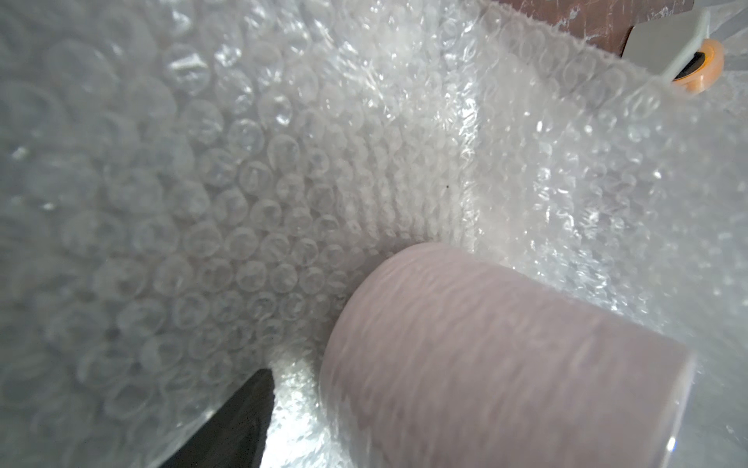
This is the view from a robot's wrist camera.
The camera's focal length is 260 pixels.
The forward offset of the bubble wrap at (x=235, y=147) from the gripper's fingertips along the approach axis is 1.9 cm.
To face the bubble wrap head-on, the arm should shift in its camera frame up.
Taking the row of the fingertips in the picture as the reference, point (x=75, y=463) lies below it.
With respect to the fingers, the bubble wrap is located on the left.
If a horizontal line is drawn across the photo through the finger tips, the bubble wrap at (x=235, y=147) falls above it.
